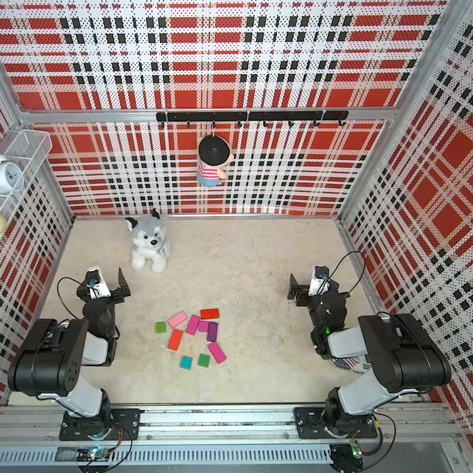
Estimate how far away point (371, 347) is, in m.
0.508
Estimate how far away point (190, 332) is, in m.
0.914
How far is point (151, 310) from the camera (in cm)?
97.0
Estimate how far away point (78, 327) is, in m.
0.520
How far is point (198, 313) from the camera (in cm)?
95.8
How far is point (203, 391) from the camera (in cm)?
81.7
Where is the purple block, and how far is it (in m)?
(212, 333), 0.913 m
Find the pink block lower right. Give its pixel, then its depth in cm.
(215, 349), 87.7 cm
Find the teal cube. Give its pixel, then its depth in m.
(186, 362), 0.863 m
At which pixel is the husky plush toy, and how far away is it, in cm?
(151, 246), 94.6 cm
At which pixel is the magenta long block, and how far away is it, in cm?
(193, 323), 93.7 cm
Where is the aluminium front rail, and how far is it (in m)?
(236, 440), 0.746 m
